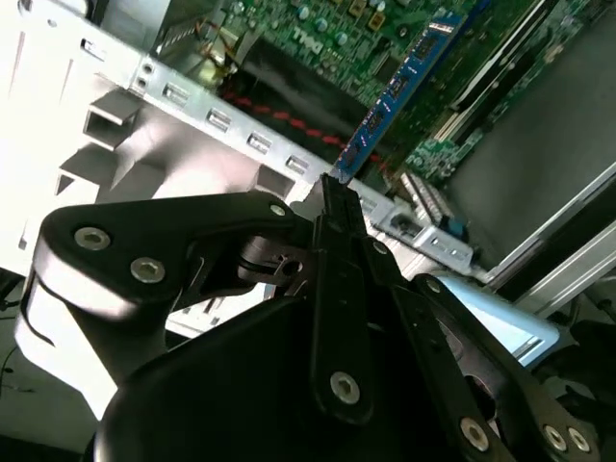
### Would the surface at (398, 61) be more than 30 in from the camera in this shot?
No

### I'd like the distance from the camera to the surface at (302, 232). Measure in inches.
About 4.7 in

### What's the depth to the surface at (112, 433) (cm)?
About 5.1 cm

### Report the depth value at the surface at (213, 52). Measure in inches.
About 10.1 in

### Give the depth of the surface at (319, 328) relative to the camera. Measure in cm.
About 7.6 cm

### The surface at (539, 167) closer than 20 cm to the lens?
No

